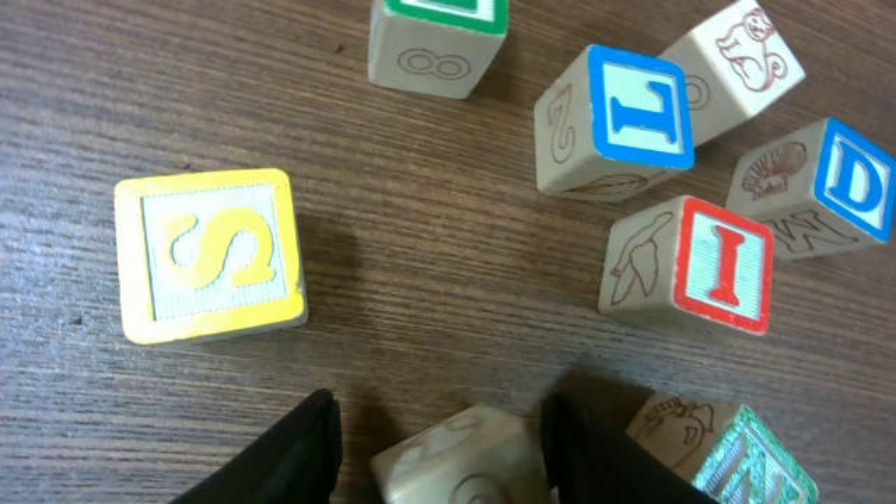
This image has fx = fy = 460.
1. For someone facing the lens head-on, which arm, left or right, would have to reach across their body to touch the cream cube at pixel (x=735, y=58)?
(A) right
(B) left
(A) right
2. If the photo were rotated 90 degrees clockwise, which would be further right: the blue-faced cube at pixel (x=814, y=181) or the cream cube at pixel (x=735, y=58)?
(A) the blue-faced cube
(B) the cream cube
(B) the cream cube
